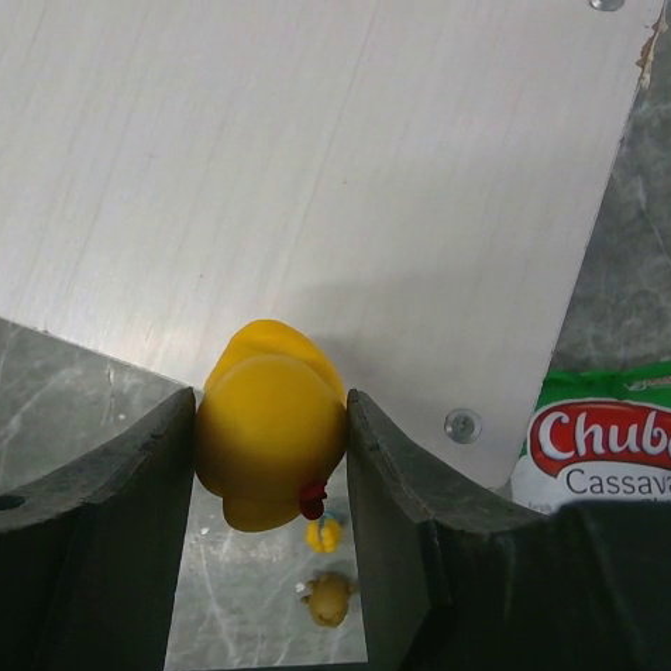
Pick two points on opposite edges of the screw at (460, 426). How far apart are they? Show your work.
Physical span ≈ 1.2 cm
Edges: (444, 426), (481, 426)
Span in pixels = 481 − 444 = 37 px
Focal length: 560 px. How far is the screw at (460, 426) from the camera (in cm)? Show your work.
Distance from the camera = focal length × physical span ÷ span in pixels = 560 × 1.2 ÷ 37 = 18.2 cm
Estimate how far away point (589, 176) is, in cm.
18.8
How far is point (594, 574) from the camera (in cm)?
3.2
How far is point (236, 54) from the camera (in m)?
0.212
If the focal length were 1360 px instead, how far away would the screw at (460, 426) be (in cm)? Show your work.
Distance from the camera = focal length × physical span ÷ span in pixels = 1360 × 1.2 ÷ 37 = 44.1 cm
